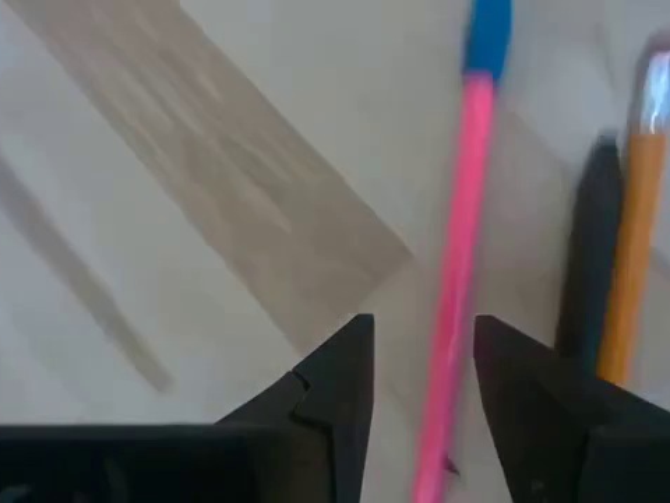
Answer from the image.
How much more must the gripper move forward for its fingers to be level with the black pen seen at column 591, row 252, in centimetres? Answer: Approx. 0.7 centimetres.
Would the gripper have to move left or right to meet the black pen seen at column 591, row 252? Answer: Right.
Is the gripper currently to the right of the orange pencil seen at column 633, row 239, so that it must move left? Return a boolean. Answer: False
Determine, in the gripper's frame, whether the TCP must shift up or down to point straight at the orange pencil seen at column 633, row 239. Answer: Up.
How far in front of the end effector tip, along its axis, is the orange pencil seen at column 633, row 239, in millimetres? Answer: Approx. 5 millimetres.
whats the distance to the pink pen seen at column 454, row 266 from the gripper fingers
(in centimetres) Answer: Approx. 2.1 centimetres.
